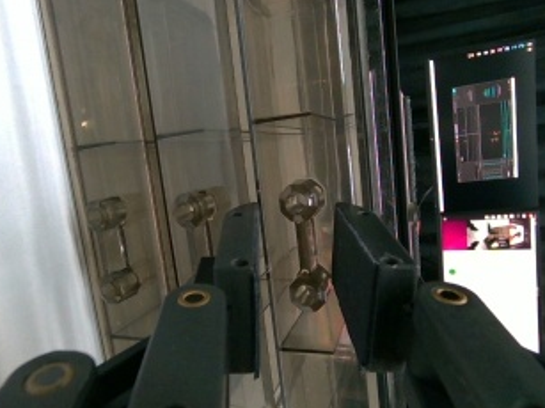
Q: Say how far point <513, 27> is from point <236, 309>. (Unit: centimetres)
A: About 188.0 cm, straight-line.
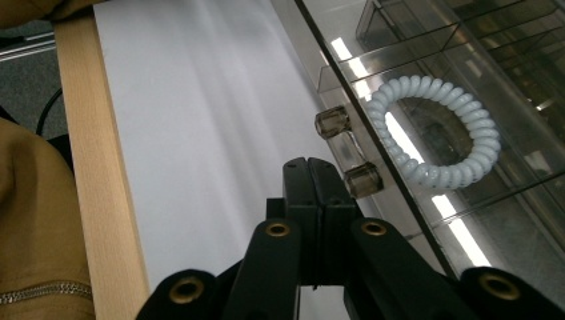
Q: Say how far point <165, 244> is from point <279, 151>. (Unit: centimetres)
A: About 9.0 cm, straight-line.
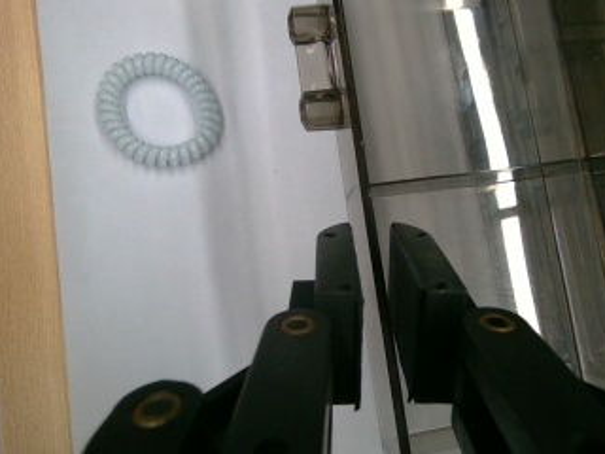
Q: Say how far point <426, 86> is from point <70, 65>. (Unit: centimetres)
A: About 16.5 cm, straight-line.
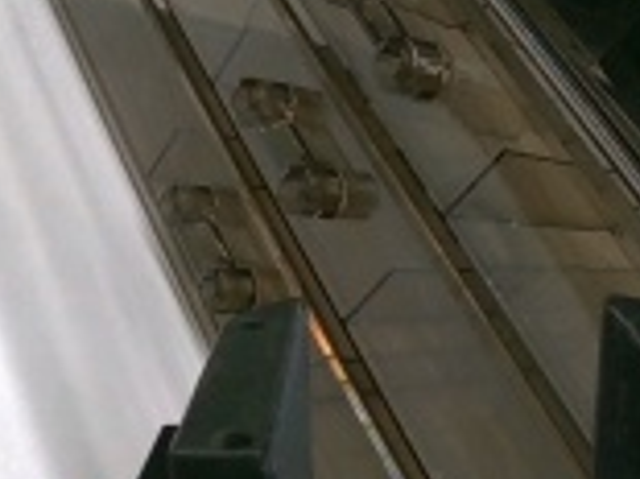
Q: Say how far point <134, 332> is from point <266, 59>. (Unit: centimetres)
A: About 6.8 cm, straight-line.
